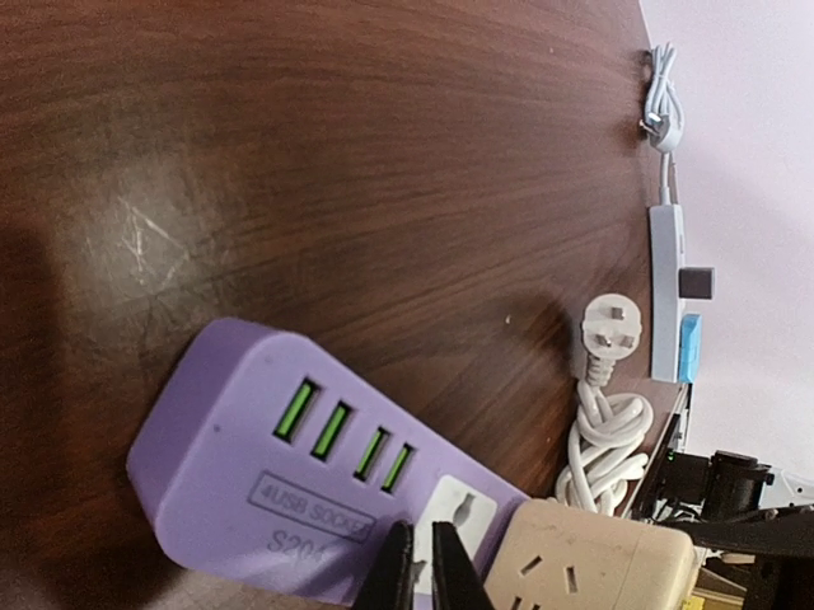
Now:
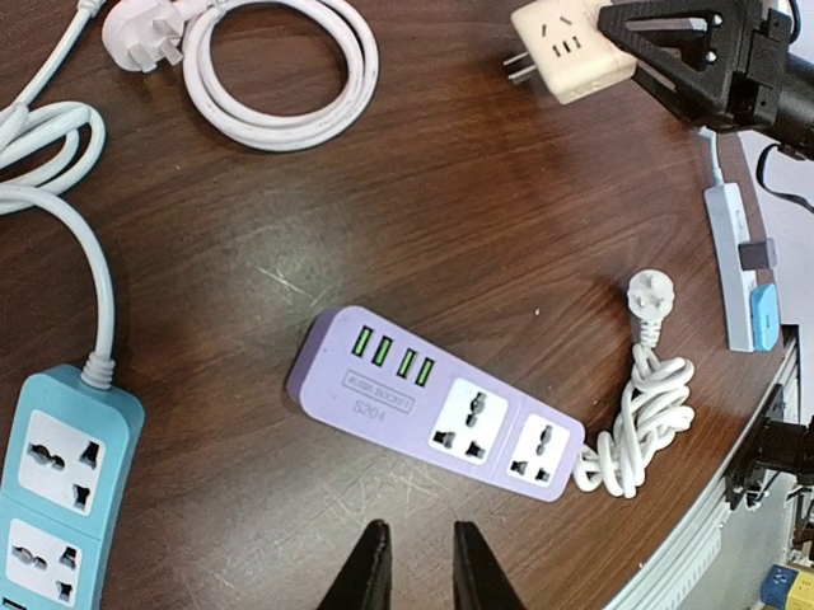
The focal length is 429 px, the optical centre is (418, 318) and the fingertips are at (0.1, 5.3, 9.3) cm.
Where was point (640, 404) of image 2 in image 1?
[591, 459]
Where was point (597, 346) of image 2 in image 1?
[538, 383]
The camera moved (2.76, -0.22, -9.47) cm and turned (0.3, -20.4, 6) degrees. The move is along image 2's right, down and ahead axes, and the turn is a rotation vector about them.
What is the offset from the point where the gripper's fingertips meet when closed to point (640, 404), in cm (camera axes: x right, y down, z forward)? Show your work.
Same point in image 1: (591, 459)
Lens distortion: noticeable, but triangulation still works here
With the camera's turn undone = (591, 459) rotated by (-0.3, 20.4, -6) degrees = (830, 466)
Disparity in x = 830 - 640 = 190 px
Pixels from centre = 830 - 418 = 412 px
Depth = (focal length * move right - pixels from centre * move ahead) / disparity = (429 * 2.76 - 412 * (-9.47)) / 190 = (1184.04 - (-3901.64)) / 190 = 5085.68 / 190 = 26.8 cm
Right of the camera ≈ 15.6 cm
Down from the camera ≈ 6.0 cm
Offset = (right, down, depth) - fingertips = (15.6, 6.0, 26.8) - (0.1, 5.3, 9.3) = (15.5, 0.7, 17.5) cm
Between the fingers? no
